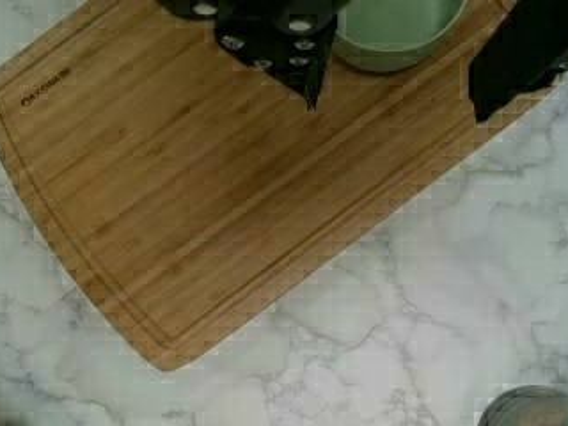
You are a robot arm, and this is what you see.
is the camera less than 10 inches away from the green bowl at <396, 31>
no
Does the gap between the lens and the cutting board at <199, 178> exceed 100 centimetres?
no
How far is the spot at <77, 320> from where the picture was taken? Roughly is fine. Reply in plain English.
The distance from the camera to the spot at <77, 320> is 45 centimetres.
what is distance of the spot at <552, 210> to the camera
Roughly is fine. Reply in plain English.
In camera coordinates, the spot at <552, 210> has a depth of 43 centimetres.
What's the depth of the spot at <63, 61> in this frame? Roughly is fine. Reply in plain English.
The spot at <63, 61> sits 47 centimetres from the camera.
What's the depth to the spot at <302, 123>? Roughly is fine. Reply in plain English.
From the lens, the spot at <302, 123> is about 44 centimetres away.
